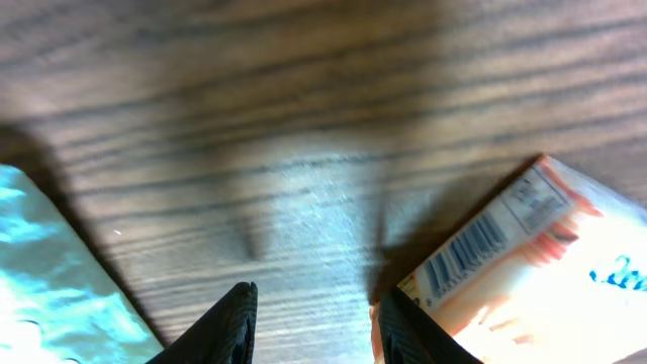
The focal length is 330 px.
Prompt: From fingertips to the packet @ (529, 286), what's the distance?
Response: about 5.3 cm

